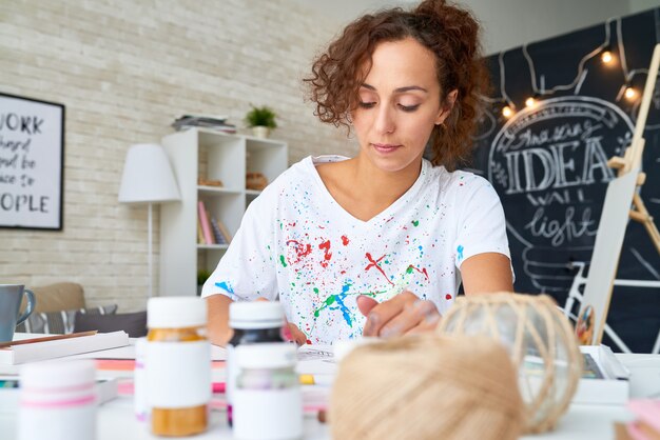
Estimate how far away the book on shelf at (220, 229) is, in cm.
409.4
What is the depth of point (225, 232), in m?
4.13
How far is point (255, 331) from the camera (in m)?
0.55
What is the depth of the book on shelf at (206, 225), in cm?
398.6
